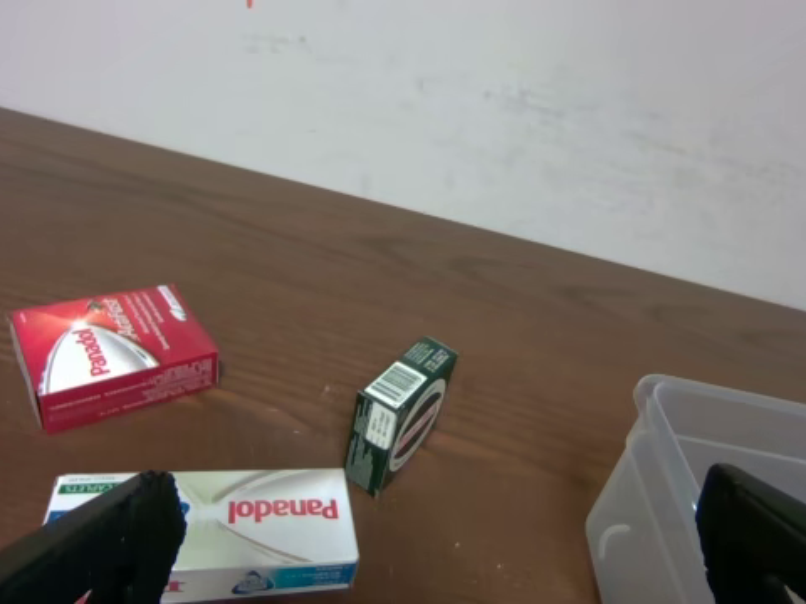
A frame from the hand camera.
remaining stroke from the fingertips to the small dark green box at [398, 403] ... 14.1 cm
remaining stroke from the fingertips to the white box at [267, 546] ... 8.6 cm
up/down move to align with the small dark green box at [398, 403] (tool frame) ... down 8.5 cm
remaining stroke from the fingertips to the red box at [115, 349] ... 17.7 cm
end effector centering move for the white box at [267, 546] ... left 6.5 cm and down 11.6 cm
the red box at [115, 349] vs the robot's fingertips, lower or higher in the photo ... higher
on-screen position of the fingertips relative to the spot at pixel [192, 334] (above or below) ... below
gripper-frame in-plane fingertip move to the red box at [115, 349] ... left 16.6 cm and down 7.7 cm
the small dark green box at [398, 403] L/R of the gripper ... left
